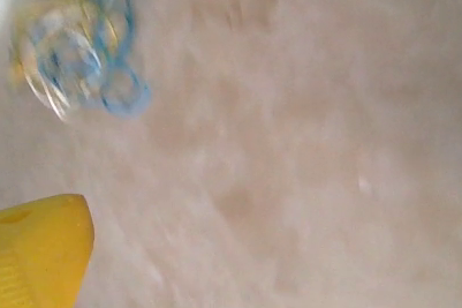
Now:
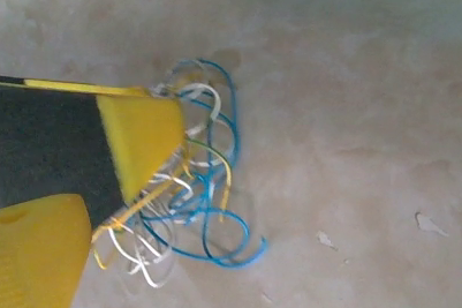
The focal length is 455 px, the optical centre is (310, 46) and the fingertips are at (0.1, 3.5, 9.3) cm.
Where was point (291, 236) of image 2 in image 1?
[327, 181]
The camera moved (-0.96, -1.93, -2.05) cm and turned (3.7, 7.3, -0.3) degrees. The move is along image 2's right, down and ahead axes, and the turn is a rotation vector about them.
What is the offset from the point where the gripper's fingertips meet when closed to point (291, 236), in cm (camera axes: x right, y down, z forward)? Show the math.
Same point in image 1: (327, 181)
Lens distortion: small
Corrected for the turn = (327, 181) rotated by (-3.7, -7.3, 0.3) degrees = (268, 214)
Disparity in x = 268 - 291 = -23 px
Pixels from centre = 268 - 310 = -42 px
Depth = (focal length * move right - pixels from centre * move ahead) / disparity = (455 * (-0.96) - (-42) * (-2.05)) / (-23) = (-436.8 - 86.1) / (-23) = -522.9 / (-23) = 22.7 cm
Right of the camera = (x - centre x) * depth / focal length = (291 - 310) * 22.7 / 455 = -0.9 cm
Down from the camera = (y - centre y) * depth / focal length = (236 - 46) * 22.7 / 455 = 9.5 cm
Offset = (right, down, depth) - fingertips = (-0.9, 9.5, 22.7) - (0.1, 3.5, 9.3) = (-1.0, 6.0, 13.4) cm
Between the fingers? no
